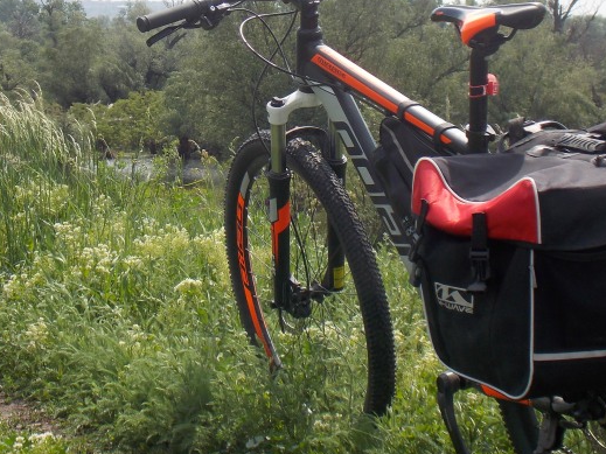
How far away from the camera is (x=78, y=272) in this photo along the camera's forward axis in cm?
433

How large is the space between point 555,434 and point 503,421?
0.51 meters

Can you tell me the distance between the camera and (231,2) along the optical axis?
3.23 m

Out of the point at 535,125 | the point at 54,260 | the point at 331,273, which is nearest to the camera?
the point at 535,125

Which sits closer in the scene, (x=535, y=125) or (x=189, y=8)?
(x=535, y=125)

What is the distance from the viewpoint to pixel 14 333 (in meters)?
3.96

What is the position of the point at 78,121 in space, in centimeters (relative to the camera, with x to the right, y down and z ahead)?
(-150, -70, 620)

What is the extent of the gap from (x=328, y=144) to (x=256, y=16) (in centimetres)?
50

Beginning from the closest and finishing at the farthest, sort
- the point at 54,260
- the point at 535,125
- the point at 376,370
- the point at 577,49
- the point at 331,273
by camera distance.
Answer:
1. the point at 535,125
2. the point at 376,370
3. the point at 331,273
4. the point at 54,260
5. the point at 577,49

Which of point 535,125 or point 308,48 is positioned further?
point 308,48

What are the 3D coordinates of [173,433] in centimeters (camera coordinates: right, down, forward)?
(-44, 70, 315)

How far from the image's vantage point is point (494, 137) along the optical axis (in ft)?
8.04

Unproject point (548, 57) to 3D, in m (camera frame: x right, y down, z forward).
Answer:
(11.92, -8.24, 46.17)

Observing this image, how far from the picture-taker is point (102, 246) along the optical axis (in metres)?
4.45

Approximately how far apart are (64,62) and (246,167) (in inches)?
2353

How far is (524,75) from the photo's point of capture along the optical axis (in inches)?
1795

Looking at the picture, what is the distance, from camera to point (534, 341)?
71.6 inches

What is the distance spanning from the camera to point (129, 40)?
2596 inches

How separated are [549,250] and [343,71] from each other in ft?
4.40

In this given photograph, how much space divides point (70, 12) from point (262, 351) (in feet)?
237

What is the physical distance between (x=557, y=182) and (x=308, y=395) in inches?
60.5

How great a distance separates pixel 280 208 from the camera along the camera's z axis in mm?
3271

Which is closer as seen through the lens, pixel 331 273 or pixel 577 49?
pixel 331 273
